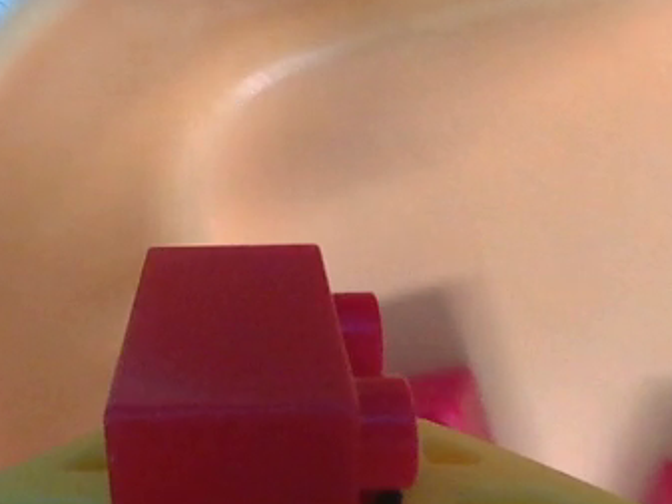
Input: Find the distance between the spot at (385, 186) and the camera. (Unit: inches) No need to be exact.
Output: About 6 in.
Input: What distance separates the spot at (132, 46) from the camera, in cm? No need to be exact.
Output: About 11 cm.
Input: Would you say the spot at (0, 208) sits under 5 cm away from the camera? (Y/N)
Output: N.
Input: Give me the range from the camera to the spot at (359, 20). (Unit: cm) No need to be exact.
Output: About 14 cm.
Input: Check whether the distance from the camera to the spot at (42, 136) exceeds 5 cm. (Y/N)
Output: Y.
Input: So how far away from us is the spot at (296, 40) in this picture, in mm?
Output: About 144 mm.
